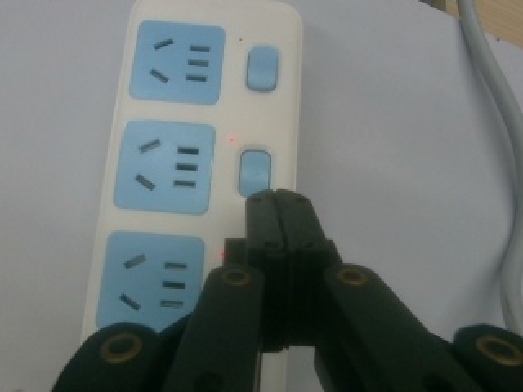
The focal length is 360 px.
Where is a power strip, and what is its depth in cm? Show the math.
Pixel: (206, 128)
Edge pixels: (108, 159), (294, 186)
Size in pixels = √((294 - 108)² + (186 - 159)²) = 188 px
Actual size ≈ 6.9 cm
Distance = focal length · actual size / size in pixels = 360 · 6.9 / 188 = 13.2 cm
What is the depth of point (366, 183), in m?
0.163
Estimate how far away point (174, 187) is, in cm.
12.9
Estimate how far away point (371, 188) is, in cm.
16.2
